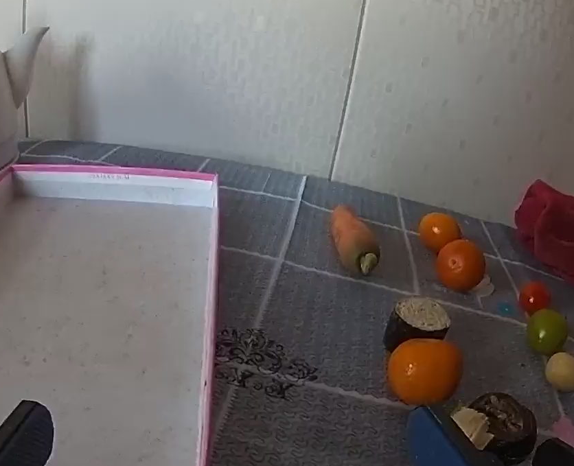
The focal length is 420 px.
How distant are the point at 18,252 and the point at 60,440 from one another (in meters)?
0.159

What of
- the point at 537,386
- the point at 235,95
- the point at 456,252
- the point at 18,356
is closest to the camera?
the point at 18,356

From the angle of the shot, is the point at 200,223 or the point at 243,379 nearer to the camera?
the point at 243,379

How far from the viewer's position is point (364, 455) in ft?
0.569

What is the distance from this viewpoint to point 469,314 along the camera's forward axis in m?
0.289

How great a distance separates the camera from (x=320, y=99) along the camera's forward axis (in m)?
0.432

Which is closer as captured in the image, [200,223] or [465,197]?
[200,223]

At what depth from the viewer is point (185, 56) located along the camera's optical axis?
0.419 m

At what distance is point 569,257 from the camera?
1.130ft

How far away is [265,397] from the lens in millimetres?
193

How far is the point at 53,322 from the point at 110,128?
32.2cm

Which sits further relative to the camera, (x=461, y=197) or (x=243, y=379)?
(x=461, y=197)

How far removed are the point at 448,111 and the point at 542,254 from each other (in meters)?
0.177

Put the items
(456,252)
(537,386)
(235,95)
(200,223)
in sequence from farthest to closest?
(235,95) → (200,223) → (456,252) → (537,386)

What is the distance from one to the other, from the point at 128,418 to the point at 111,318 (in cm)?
7.0

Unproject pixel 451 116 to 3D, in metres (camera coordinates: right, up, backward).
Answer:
(0.179, 0.128, -0.421)

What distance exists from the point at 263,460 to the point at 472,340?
17.3 cm

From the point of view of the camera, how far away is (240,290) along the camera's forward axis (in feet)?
0.864

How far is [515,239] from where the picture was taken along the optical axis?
42.7 centimetres

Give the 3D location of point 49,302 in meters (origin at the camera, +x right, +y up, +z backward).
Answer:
(-0.138, -0.039, -0.216)

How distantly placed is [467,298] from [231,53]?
1.072 feet

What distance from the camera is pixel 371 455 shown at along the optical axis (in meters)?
0.174

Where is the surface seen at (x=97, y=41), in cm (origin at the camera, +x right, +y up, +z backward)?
(-20.6, 22.6, -41.3)
